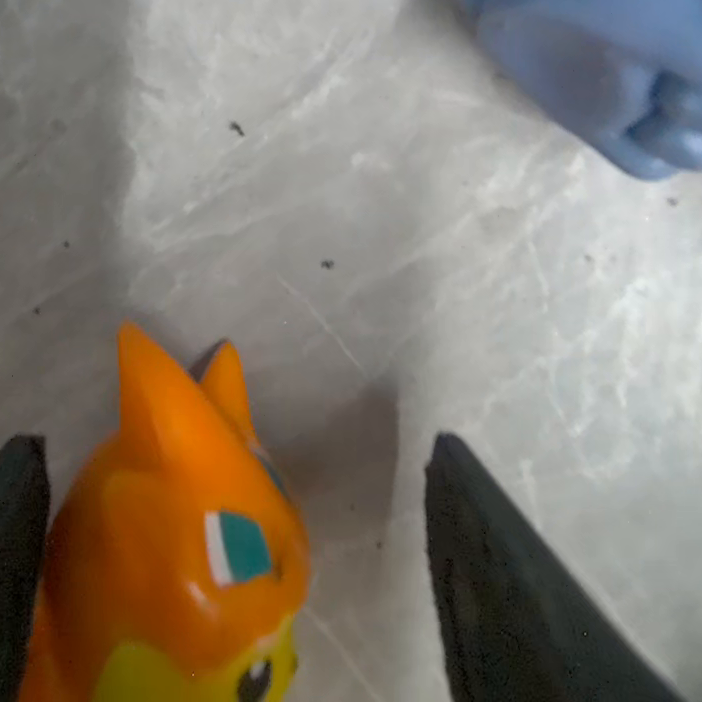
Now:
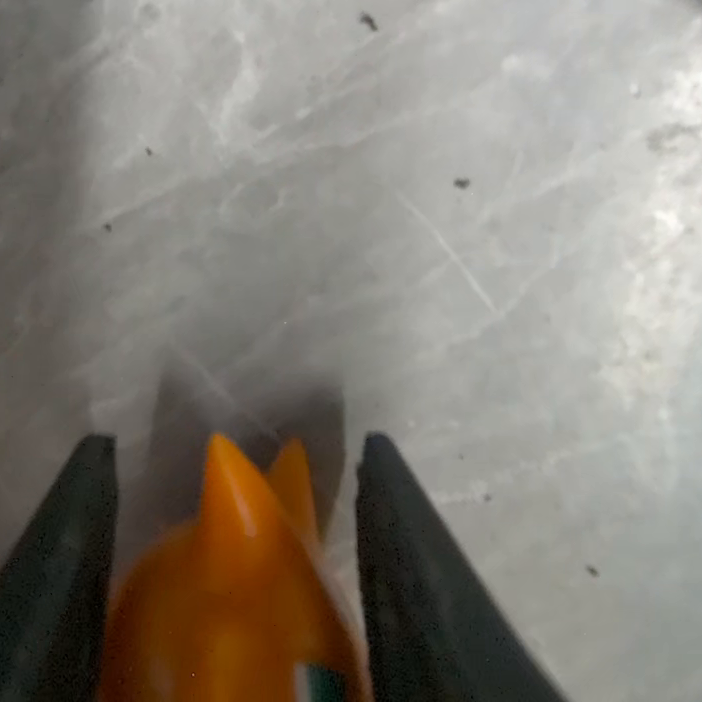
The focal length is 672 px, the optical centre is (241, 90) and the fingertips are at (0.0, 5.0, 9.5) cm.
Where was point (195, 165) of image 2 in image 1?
[105, 255]
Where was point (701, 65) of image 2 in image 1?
[516, 156]
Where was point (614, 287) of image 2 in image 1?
[466, 352]
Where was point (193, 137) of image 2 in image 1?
[101, 231]
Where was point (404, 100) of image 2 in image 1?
[273, 193]
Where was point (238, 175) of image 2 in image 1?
[141, 262]
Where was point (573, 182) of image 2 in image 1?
[420, 260]
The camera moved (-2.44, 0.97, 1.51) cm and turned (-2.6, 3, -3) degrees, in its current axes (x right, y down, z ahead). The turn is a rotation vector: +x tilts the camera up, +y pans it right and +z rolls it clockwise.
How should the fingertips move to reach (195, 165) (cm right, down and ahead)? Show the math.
Match in image 1: (105, 255)
Lens distortion: small
With the camera's turn undone = (105, 255) rotated by (2.6, -3, 3) degrees = (62, 217)
Parallax in x = 62 - 195 = -133 px
Pixels from centre = 62 - 241 = -179 px
Depth = (focal length · move right - pixels from centre · move ahead) / parallax = (672 · (-2.44) - (-179) · 1.51) / (-133) = (-1639.68 - (-270.29)) / (-133) = -1369.39 / (-133) = 10.3 cm
Right of the camera = (x - centre x) · depth / focal length = (195 - 241) · 10.3 / 672 = -0.7 cm
Down from the camera = (y - centre y) · depth / focal length = (165 - 90) · 10.3 / 672 = 1.1 cm
Offset = (right, down, depth) - fingertips = (-0.7, 1.1, 10.3) - (0.0, 5.0, 9.5) = (-0.7, -3.9, 0.8) cm
Would closing now pinch that exact spot? no
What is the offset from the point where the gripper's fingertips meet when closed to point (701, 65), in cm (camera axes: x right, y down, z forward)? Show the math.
Match in image 1: (516, 156)
Lens distortion: small
With the camera's turn undone = (516, 156) rotated by (2.6, -3, 3) degrees = (472, 137)
Parallax in x = 472 - 701 = -229 px
Pixels from centre = 472 - 241 = 231 px
Depth = (focal length · move right - pixels from centre · move ahead) / parallax = (672 · (-2.44) - 231 · 1.51) / (-229) = (-1639.68 - 348.81) / (-229) = -1988.49 / (-229) = 8.7 cm
Right of the camera = (x - centre x) · depth / focal length = (701 - 241) · 8.7 / 672 = 6.0 cm
Down from the camera = (y - centre y) · depth / focal length = (65 - 90) · 8.7 / 672 = -0.3 cm
Offset = (right, down, depth) - fingertips = (6.0, -0.3, 8.7) - (0.0, 5.0, 9.5) = (6.0, -5.3, -0.8) cm
Would closing now pinch that exact spot? no
